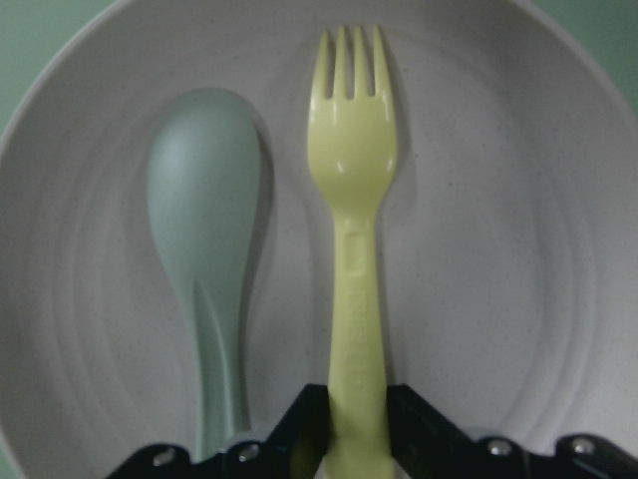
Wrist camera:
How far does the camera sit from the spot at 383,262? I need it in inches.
6.0 in

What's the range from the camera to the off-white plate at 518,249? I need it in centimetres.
15.0 cm

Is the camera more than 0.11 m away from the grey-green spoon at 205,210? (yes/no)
yes

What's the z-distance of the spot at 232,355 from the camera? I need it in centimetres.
15.3 cm

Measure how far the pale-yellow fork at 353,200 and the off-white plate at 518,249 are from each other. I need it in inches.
2.2 in

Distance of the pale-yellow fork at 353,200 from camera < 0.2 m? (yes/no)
yes

